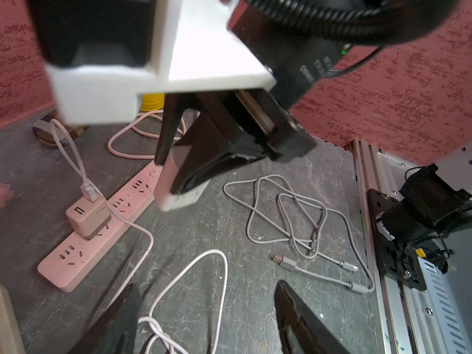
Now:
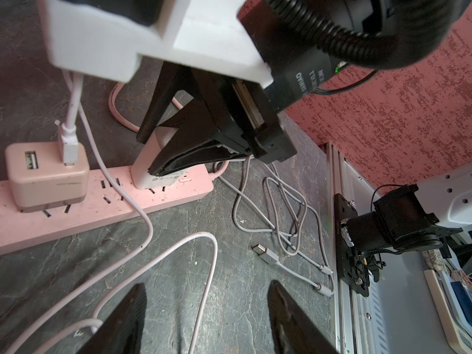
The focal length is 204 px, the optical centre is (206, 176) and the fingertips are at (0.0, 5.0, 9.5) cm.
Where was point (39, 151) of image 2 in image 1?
[79, 204]
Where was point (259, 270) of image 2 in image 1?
[281, 277]
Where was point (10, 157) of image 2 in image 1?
[69, 215]
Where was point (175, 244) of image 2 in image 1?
[191, 263]
